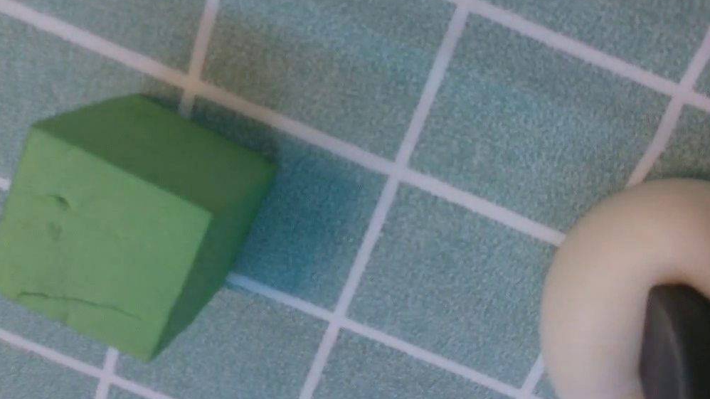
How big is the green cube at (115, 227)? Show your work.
Physical size ≈ 4.7 cm
Edge pixels: (68, 326), (172, 112)
Apparent size = sqrt((172 - 68)^2 + (326 - 112)^2) = 238 px
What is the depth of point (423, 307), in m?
0.153
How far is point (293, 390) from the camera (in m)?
0.163
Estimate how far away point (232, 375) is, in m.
0.164
